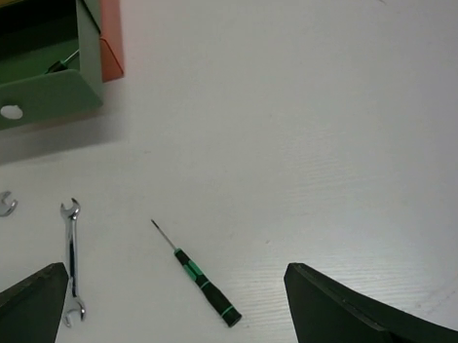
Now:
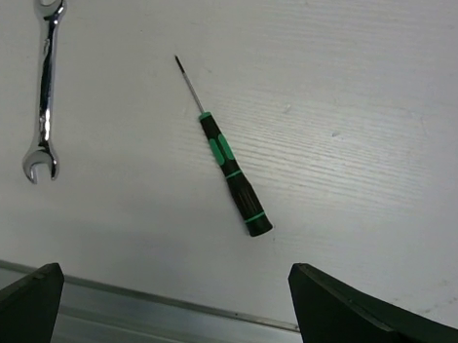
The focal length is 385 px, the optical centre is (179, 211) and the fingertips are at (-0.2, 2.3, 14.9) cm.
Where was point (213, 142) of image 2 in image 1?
[186, 267]
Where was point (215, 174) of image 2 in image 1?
[194, 290]
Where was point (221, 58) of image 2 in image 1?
[180, 214]
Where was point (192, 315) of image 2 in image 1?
out of view
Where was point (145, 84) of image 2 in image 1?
[136, 242]
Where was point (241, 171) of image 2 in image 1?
[209, 281]
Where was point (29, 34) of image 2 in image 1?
[59, 229]
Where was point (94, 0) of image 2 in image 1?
[96, 200]
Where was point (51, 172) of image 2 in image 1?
[80, 316]
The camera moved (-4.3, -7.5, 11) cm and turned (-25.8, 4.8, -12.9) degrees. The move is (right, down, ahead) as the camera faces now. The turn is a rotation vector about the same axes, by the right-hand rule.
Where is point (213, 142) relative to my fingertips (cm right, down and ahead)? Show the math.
Same point in image 1: (186, 267)
Lens distortion: small
Without the rotation = (186, 267) rotated by (25.8, -4.8, 12.9) degrees = (160, 87)
Disparity in y = 87 - 142 = -55 px
Pixels from centre = 87 - 211 = -124 px
Depth = (focal length × move down - pixels from centre × move ahead) / disparity = (385 × (-7.5) - (-124) × 11) / (-55) = (-2887.5 - (-1364)) / (-55) = -1523.5 / (-55) = 27.7 cm
Right of the camera = (x - centre x) × depth / focal length = (213 - 179) × 27.7 / 385 = 2.4 cm
Down from the camera = (y - centre y) × depth / focal length = (142 - 211) × 27.7 / 385 = -5.0 cm
From the fingertips = (right, down, depth) - fingertips = (2.4, -5.0, 27.7) - (-0.2, 2.3, 14.9) = (2.6, -7.3, 12.8) cm
Between the fingers? no
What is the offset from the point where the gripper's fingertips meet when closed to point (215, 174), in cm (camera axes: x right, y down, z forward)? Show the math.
Same point in image 1: (194, 290)
Lens distortion: small
Without the rotation = (194, 290) rotated by (25.8, -4.8, 12.9) degrees = (163, 113)
Disparity in y = 113 - 174 = -61 px
Pixels from centre = 113 - 211 = -98 px
Depth = (focal length × move down - pixels from centre × move ahead) / disparity = (385 × (-7.5) - (-98) × 11) / (-61) = (-2887.5 - (-1078)) / (-61) = -1809.5 / (-61) = 29.7 cm
Right of the camera = (x - centre x) × depth / focal length = (215 - 179) × 29.7 / 385 = 2.8 cm
Down from the camera = (y - centre y) × depth / focal length = (174 - 211) × 29.7 / 385 = -2.9 cm
From the fingertips = (right, down, depth) - fingertips = (2.8, -2.9, 29.7) - (-0.2, 2.3, 14.9) = (3.0, -5.2, 14.8) cm
Between the fingers? no
